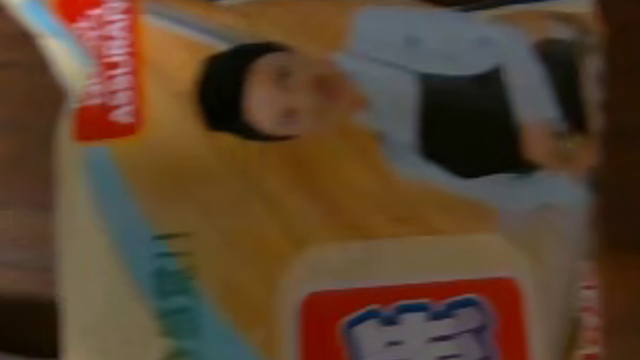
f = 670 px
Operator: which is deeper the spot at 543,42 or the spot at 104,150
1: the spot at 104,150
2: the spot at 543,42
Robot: 2
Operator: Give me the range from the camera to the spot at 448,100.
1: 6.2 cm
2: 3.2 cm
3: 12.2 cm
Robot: 3
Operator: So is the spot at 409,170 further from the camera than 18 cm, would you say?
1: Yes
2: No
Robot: 2
